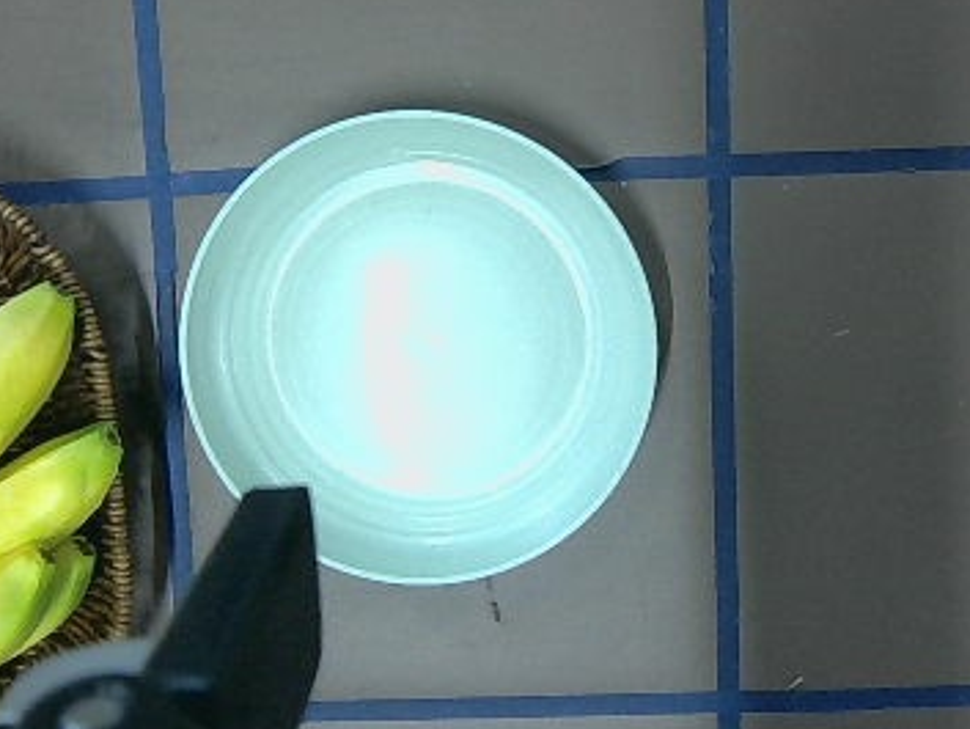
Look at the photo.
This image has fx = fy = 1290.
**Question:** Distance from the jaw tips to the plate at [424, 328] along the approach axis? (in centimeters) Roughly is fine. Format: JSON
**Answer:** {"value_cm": 37}

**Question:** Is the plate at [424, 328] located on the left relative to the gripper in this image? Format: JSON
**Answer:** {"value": true}

